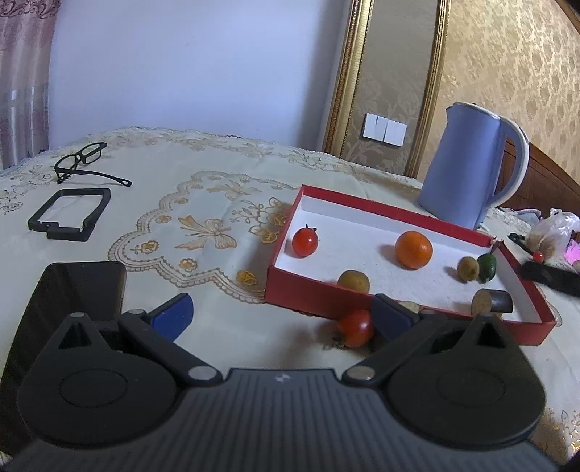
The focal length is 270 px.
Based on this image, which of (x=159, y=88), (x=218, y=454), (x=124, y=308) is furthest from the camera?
(x=159, y=88)

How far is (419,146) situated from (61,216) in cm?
108.7

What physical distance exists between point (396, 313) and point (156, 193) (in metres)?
0.32

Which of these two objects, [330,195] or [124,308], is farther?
[330,195]

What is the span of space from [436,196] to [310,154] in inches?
13.46

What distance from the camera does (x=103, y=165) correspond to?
393 millimetres

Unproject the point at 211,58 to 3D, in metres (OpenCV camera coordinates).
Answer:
(-0.253, -0.618, 0.813)

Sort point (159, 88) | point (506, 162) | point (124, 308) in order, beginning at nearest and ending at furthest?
point (124, 308)
point (159, 88)
point (506, 162)

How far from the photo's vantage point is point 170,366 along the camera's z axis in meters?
0.06

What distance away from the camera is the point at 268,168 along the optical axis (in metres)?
0.49

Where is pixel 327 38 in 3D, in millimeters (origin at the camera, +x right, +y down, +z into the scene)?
(166, -704, 806)

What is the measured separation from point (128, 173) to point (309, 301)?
0.36 meters

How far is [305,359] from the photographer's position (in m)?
0.16

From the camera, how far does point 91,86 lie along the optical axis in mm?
780

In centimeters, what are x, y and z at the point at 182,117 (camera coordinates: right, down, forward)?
(-37.1, -41.9, 90.6)

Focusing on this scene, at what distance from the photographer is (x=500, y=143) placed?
1.171ft

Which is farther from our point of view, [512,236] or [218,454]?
[512,236]

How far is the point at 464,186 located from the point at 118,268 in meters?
0.52

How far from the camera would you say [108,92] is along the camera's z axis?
80.8 centimetres

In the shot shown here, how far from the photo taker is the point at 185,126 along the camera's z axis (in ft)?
3.02

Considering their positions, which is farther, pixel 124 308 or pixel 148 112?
pixel 148 112

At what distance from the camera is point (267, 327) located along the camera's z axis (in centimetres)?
17.9

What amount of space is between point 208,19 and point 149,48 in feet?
0.80
